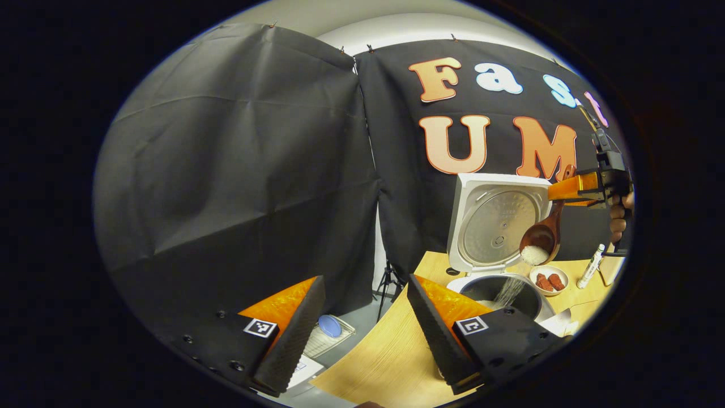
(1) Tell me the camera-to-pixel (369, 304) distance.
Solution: Roughly 125.8 cm.
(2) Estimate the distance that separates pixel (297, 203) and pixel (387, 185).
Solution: Roughly 57.8 cm.
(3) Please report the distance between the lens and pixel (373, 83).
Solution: Roughly 85.2 cm.
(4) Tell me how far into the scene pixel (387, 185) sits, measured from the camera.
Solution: Roughly 100.9 cm.
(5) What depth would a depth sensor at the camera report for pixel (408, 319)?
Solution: Roughly 39.0 cm.
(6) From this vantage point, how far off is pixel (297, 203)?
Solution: Roughly 57.1 cm.
